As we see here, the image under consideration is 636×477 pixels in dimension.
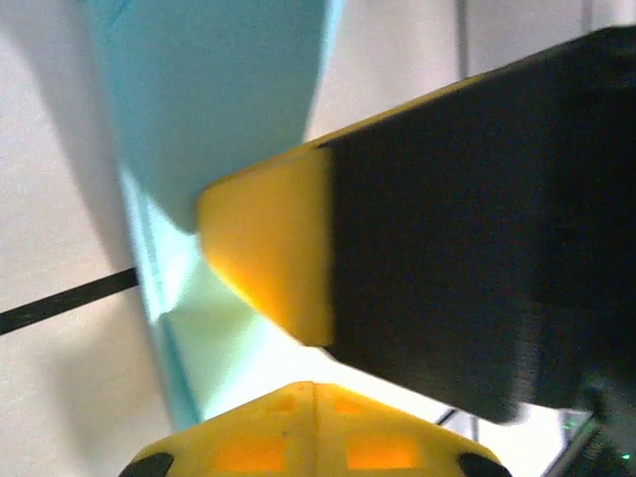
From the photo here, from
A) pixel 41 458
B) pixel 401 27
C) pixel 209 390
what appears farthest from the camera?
pixel 401 27

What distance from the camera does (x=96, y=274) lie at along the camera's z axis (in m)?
0.09

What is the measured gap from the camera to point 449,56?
0.15 metres

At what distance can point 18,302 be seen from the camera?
0.257ft

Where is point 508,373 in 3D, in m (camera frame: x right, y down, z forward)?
(0.029, 0.020, 0.068)

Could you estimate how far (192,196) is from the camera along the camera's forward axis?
0.317ft

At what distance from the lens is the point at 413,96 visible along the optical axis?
5.45 inches

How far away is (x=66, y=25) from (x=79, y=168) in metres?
0.03

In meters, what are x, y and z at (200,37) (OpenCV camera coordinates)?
(-0.024, -0.042, 0.092)

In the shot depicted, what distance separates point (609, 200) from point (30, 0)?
0.10 meters

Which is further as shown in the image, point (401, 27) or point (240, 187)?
point (401, 27)

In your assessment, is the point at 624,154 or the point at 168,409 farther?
the point at 168,409

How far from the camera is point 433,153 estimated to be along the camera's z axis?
6.2 cm

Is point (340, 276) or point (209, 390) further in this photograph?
point (209, 390)

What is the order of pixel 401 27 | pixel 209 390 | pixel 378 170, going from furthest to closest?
pixel 401 27
pixel 209 390
pixel 378 170

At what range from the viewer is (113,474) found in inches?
3.73

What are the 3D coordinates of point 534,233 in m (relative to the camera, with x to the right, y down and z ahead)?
(0.030, -0.001, 0.062)

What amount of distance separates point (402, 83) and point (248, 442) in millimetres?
106

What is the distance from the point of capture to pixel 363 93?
12.5cm

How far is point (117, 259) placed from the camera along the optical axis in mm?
88

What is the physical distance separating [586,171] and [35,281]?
0.09 metres

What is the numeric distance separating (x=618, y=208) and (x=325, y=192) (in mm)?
45

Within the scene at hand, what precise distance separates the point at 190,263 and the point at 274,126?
38 millimetres
